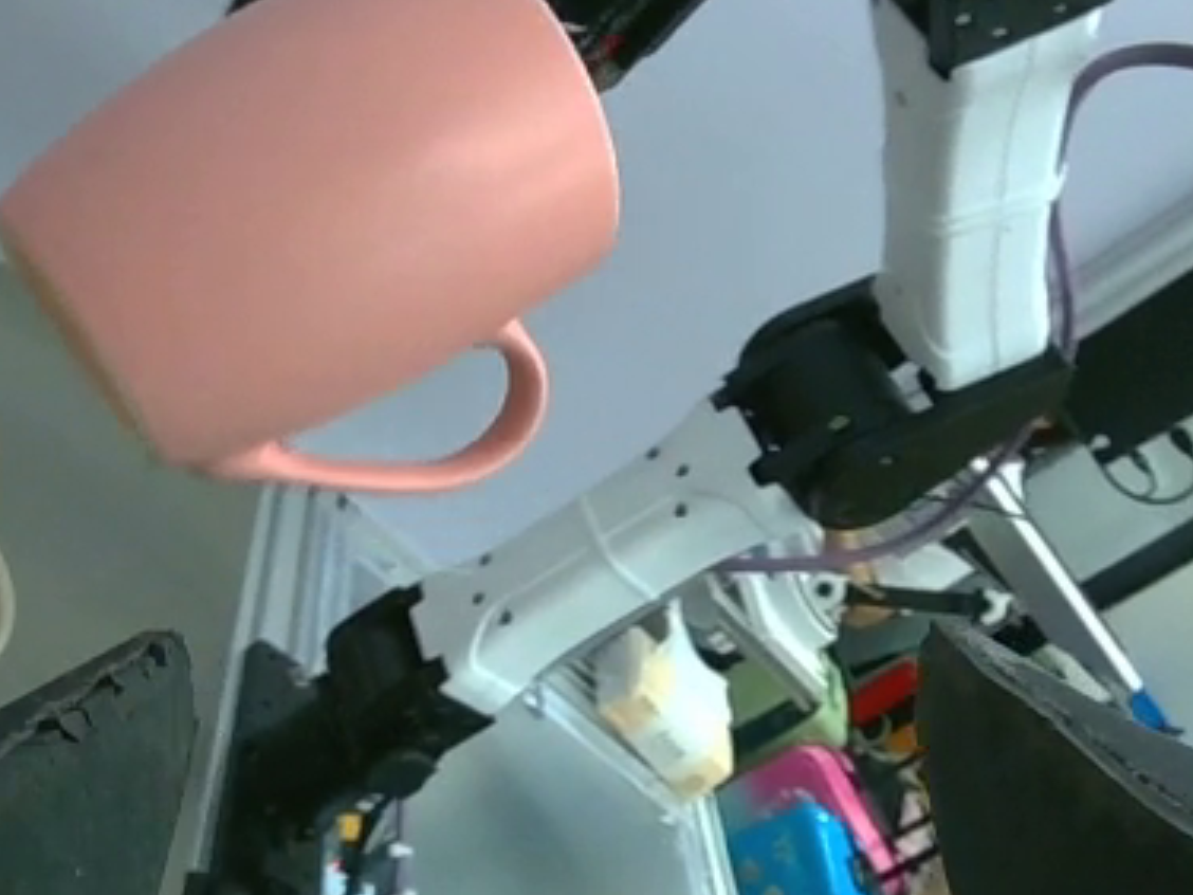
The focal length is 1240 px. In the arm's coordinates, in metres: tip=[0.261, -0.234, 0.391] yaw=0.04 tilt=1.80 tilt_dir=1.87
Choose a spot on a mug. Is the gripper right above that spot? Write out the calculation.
Mug: at (328, 204)
Going straight down, the gripper lands: below the picture
Gap right in the picture: about -0.046 m
Gap up in the picture: about 0.090 m
Picture right, in the arm's axes = (cos(yaw), sin(yaw)) = (cos(0.04), sin(0.04)) = (0.999, 0.040)
Picture up, in the arm's axes = (-sin(yaw), cos(yaw)) = (-0.040, 0.999)
Move = gap right * picture right + gap up * picture up = -0.046 * (0.999, 0.040) + 0.090 * (-0.040, 0.999) = (-0.050, 0.088) m
New position = tip + move = (0.261, -0.234) + (-0.050, 0.088) = (0.211, -0.146) m
Length of the move = sqrt((-0.050)^2 + 0.088^2) = 0.101 m
Lined up (within 0.02 m)? 0.101 >= 0.02, so no
